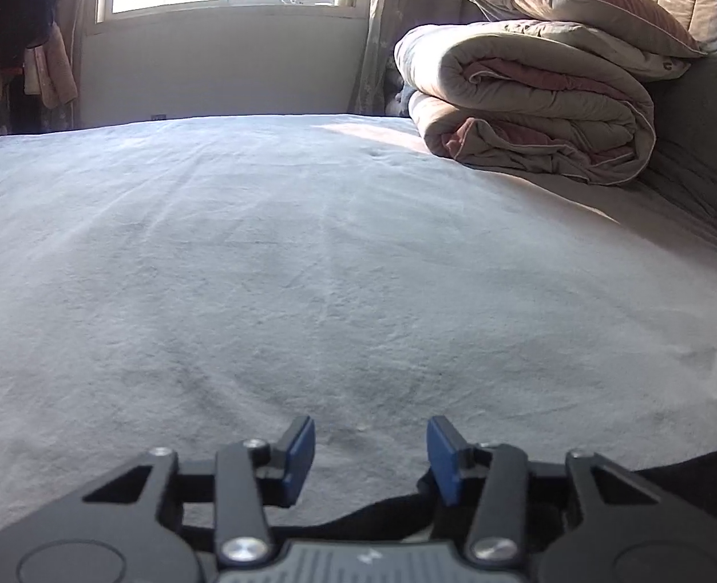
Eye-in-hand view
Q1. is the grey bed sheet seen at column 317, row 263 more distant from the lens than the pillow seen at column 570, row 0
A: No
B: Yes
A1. A: No

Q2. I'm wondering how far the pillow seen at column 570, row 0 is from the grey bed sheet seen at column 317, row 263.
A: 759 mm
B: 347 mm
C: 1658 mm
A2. A: 759 mm

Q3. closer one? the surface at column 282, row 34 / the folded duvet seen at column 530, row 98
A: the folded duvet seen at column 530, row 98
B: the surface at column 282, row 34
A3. A: the folded duvet seen at column 530, row 98

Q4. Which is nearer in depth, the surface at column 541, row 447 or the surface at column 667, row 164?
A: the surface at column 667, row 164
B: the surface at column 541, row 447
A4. B: the surface at column 541, row 447

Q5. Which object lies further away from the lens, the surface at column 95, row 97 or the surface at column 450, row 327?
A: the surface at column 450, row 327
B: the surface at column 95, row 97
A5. B: the surface at column 95, row 97

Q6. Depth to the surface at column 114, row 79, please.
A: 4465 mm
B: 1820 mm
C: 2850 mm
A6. B: 1820 mm

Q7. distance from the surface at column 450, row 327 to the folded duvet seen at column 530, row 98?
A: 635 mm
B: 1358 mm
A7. A: 635 mm

